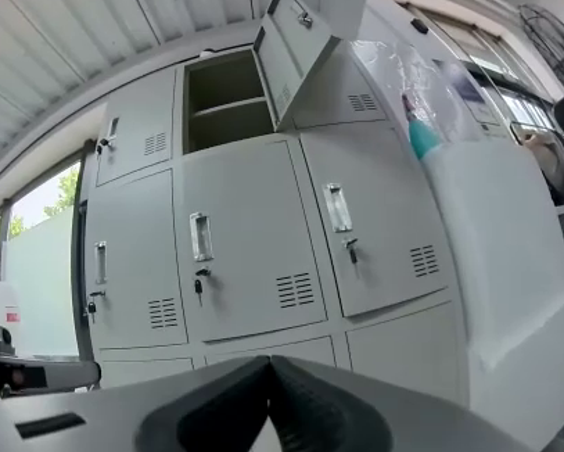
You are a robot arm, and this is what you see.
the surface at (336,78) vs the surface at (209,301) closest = The surface at (209,301)
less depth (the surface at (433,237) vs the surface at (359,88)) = The surface at (433,237)
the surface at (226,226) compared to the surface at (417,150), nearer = The surface at (226,226)
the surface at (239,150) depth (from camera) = 491 mm
